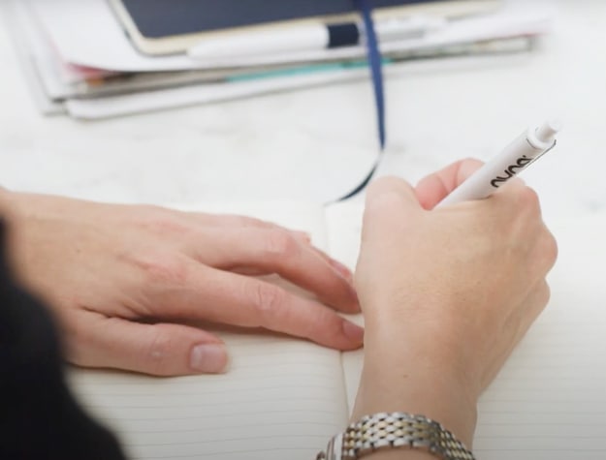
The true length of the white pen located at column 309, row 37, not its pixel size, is 135 mm.
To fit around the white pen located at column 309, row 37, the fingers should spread 13 mm.
